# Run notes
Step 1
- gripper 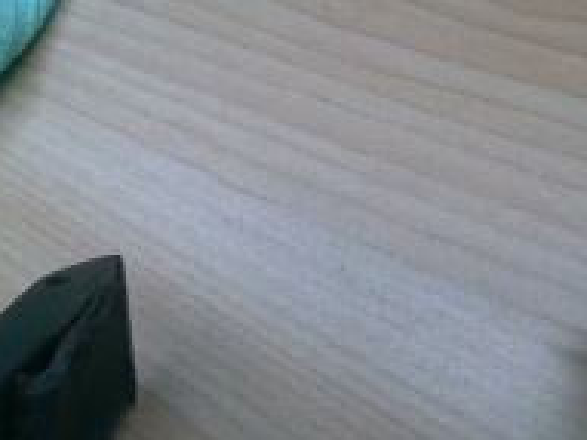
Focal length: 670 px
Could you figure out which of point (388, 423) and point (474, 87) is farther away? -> Point (474, 87)
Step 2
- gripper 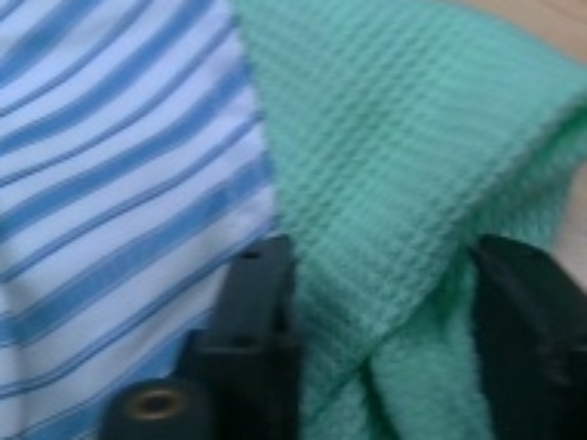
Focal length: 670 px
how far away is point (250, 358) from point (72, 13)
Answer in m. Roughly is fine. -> 0.07 metres
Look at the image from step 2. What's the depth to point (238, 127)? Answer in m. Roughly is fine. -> 0.10 metres
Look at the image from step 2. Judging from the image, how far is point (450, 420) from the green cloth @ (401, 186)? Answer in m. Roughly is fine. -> 0.03 metres
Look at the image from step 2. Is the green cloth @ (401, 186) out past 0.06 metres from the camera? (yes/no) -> Yes
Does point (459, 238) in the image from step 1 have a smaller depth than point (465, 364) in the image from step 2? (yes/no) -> No
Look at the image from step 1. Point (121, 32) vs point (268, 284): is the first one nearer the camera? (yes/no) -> No
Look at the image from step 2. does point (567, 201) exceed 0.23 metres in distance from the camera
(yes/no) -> No
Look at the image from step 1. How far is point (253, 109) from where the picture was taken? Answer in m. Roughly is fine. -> 0.13 metres
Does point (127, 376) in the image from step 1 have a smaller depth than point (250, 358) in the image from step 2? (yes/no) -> No
